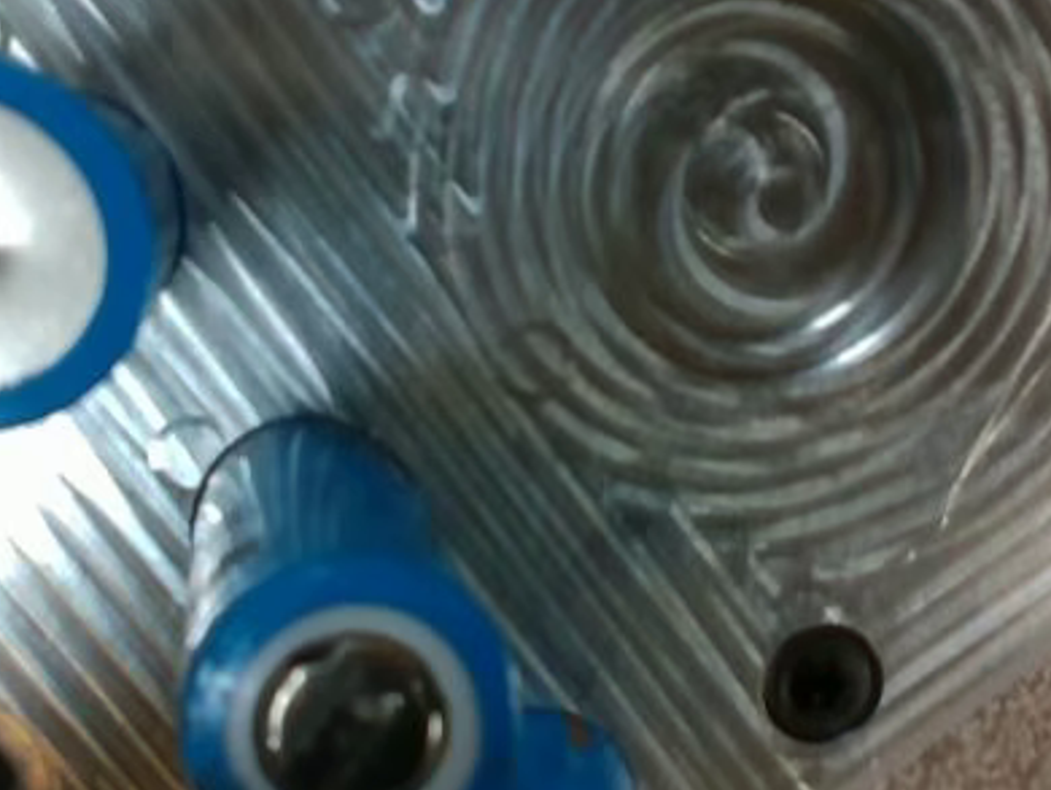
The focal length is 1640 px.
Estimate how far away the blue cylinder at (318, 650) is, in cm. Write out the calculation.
Actual size: about 1.7 cm
Opposite edges: (188, 643), (509, 661)
Size in the image = sqrt((509 - 188)^2 + (661 - 643)^2) = 322 px
Distance = focal length * actual size / size in the image = 1640 * 1.7 / 322 = 8.7 cm
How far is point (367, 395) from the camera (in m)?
0.130
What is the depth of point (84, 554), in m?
0.130
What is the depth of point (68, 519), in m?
0.129
